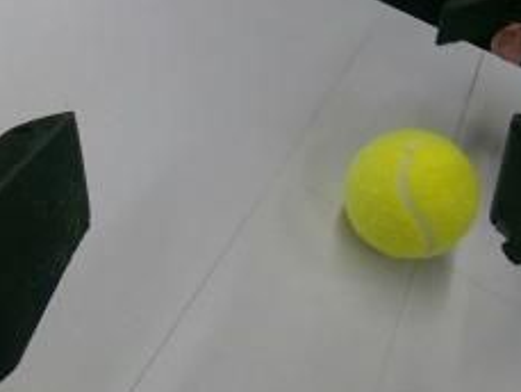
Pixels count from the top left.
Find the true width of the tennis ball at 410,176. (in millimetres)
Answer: 62 mm
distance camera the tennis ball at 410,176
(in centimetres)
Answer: 23 cm
